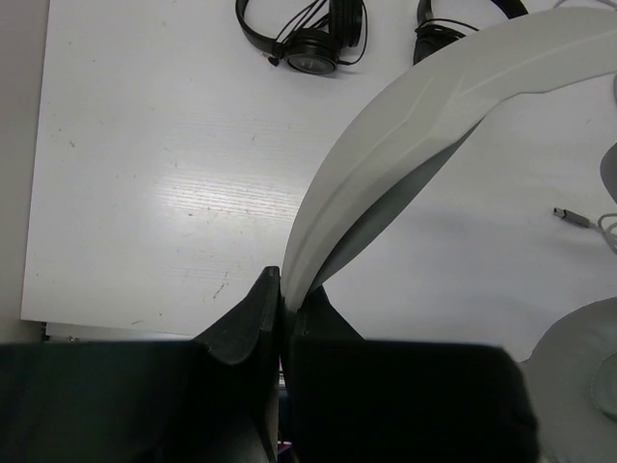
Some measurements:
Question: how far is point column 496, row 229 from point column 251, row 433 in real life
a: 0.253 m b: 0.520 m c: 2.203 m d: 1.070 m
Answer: b

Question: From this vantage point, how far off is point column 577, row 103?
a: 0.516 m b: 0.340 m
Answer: a

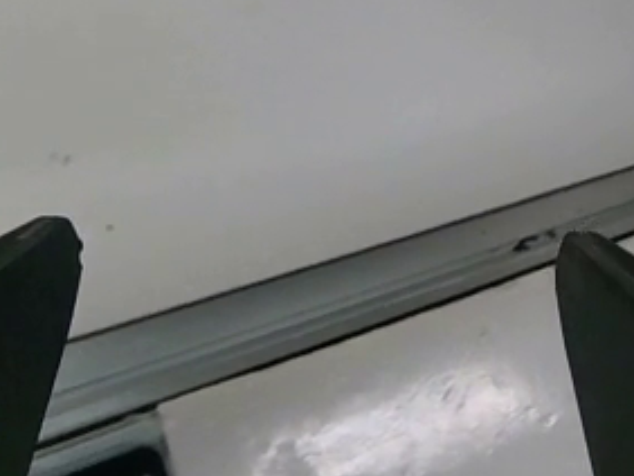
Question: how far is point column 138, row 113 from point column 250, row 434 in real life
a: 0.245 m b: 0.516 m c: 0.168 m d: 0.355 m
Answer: c

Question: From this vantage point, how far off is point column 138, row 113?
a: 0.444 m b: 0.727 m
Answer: a

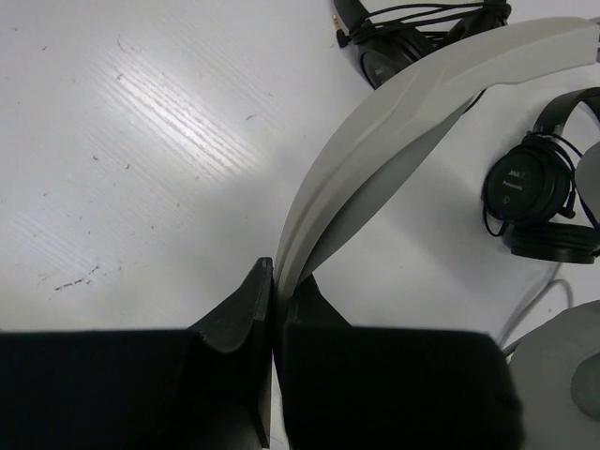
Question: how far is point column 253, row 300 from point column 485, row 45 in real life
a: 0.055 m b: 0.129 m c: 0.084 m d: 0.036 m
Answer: c

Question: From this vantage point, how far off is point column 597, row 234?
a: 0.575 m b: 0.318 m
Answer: b

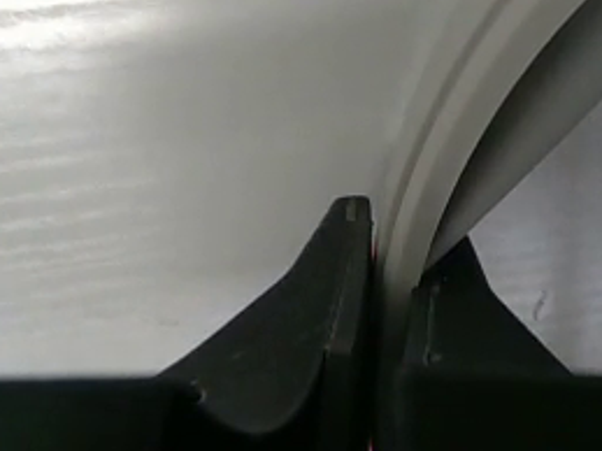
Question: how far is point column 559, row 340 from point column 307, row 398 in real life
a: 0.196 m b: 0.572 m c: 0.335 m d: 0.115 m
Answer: d

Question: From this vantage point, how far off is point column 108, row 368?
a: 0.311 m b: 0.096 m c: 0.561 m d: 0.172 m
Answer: d

